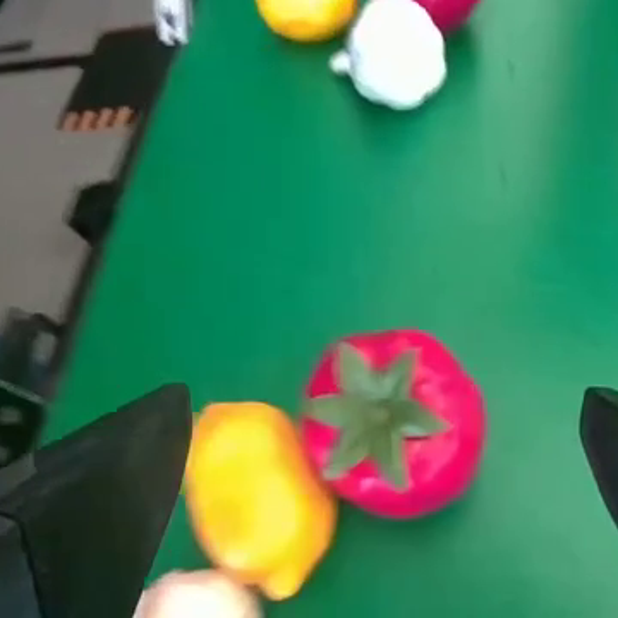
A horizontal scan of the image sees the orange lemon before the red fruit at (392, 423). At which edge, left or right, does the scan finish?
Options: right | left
right
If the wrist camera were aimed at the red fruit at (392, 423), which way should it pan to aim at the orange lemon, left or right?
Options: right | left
left
